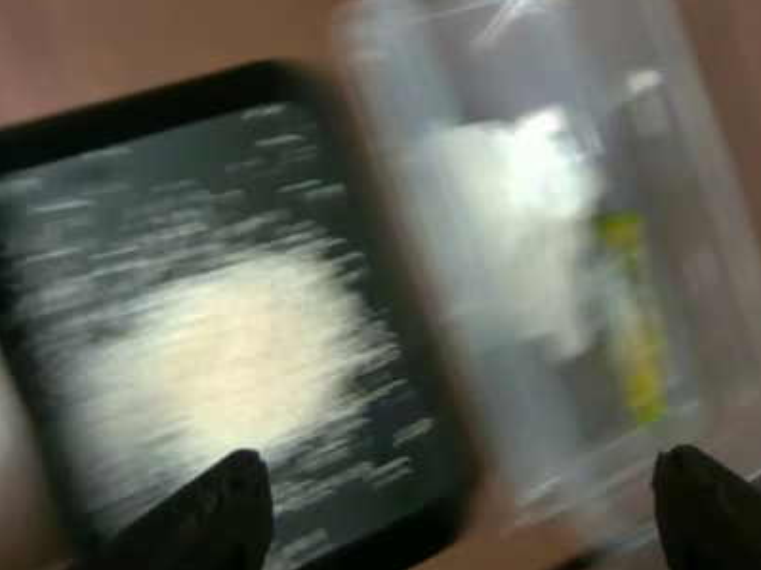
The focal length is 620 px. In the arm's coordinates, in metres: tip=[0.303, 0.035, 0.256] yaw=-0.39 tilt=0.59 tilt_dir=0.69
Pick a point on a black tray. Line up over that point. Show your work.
Black tray: at (142, 155)
Spot straight below the gripper: (310, 347)
Gap right in the picture ≈ -0.090 m
Gap up in the picture ≈ 0.103 m
Picture right, in the arm's axes = (cos(yaw), sin(yaw)) = (cos(-0.39), sin(-0.39)) = (0.925, -0.380)
Picture up, in the arm's axes = (-sin(yaw), cos(yaw)) = (0.380, 0.925)
Move = gap right · picture right + gap up · picture up = -0.090 · (0.925, -0.380) + 0.103 · (0.380, 0.925) = (-0.044, 0.129) m
Goal = tip + move = (0.303, 0.035) + (-0.044, 0.129) = (0.259, 0.164) m
Distance to move = √((-0.044)² + 0.129²) = 0.136 m
Lined up before moving (within 0.02 m)? 0.136 ≥ 0.02, so no
